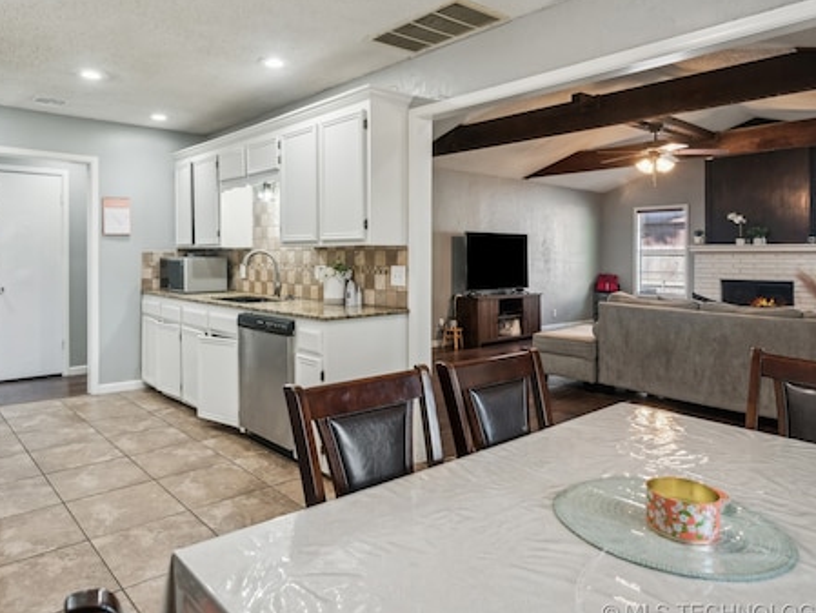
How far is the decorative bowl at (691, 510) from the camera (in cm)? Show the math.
Opposite edges: (645, 504), (726, 504)
Real span ≈ 14.4 cm
Apparent span = 726 - 645 = 81 px
Focal length ≈ 560 px
Depth = focal length × real span / apparent span = 560 × 14.4 / 81 = 99.6 cm
